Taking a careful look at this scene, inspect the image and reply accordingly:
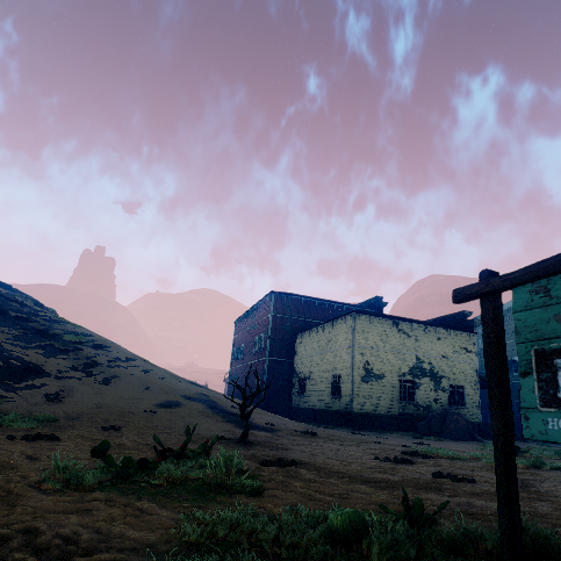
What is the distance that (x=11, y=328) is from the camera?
58.1 feet

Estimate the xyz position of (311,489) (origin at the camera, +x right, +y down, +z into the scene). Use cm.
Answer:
(41, 272, 469)

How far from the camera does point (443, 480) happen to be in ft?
19.9

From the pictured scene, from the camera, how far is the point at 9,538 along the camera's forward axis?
8.18 feet

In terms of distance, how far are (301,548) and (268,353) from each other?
30784 millimetres

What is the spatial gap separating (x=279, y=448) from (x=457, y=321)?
23.9 meters

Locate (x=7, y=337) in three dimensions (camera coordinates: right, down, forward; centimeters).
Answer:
(-1201, 257, 1653)

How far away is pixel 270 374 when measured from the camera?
32406 mm

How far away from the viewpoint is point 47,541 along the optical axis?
96.4 inches

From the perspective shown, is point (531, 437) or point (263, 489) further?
point (263, 489)

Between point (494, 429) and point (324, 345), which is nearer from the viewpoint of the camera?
point (494, 429)

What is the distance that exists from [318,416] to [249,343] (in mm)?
15526

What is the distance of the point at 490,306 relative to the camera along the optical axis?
3.12 meters

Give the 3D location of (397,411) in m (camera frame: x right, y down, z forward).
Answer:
(7.35, 8.27, 22.71)

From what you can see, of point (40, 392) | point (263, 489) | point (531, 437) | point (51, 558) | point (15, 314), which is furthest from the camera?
point (15, 314)

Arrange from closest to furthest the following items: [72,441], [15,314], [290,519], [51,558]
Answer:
[51,558]
[290,519]
[72,441]
[15,314]

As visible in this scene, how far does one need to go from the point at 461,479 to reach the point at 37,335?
19.2 m

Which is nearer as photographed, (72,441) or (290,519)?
(290,519)

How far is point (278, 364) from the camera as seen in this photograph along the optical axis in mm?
32931

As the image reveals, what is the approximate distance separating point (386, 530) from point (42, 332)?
2019 centimetres

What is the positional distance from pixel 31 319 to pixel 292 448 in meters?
17.0

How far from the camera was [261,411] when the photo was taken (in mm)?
17485

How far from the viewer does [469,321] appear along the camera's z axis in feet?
87.7
